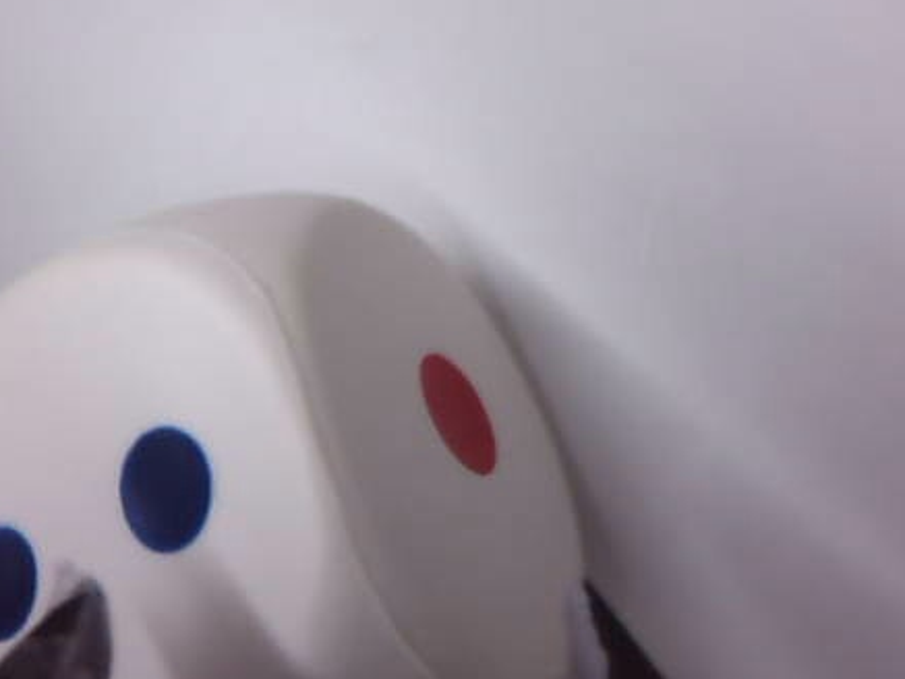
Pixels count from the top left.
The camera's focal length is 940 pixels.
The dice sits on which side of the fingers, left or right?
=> The side of the gripper that the dice is on is the left.
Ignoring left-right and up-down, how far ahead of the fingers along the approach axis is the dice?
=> The forward offset of the dice from the gripper's fingertips along the gripper's pointing direction is 2.7 centimeters.
